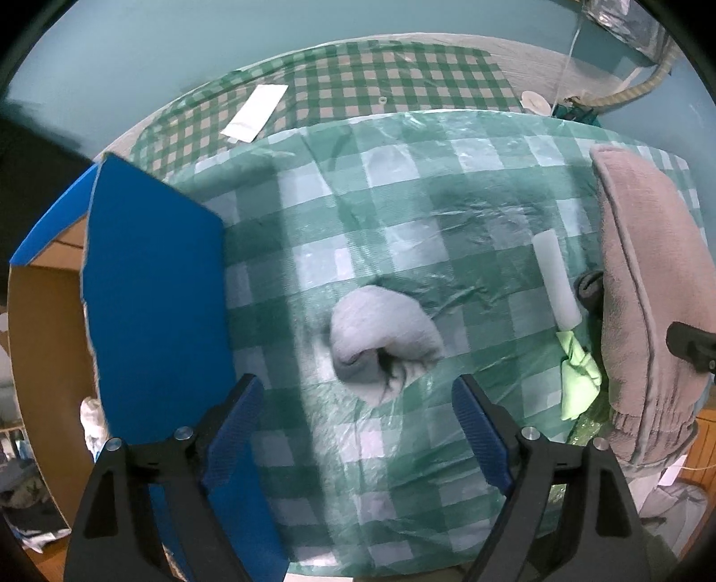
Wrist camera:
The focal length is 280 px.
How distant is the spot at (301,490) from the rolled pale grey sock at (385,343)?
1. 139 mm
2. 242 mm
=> 1. 139 mm
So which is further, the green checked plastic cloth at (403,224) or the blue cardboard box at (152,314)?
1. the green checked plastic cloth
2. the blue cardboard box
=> 1. the green checked plastic cloth
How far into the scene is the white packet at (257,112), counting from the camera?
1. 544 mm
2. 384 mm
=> 1. 544 mm
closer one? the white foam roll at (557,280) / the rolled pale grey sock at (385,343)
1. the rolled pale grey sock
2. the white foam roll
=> 1. the rolled pale grey sock
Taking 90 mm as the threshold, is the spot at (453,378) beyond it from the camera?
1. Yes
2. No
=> 1. Yes
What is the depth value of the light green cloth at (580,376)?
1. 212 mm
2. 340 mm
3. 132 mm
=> 3. 132 mm
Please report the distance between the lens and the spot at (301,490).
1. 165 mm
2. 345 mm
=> 1. 165 mm
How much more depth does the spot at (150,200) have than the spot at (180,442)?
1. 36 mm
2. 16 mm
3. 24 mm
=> 1. 36 mm
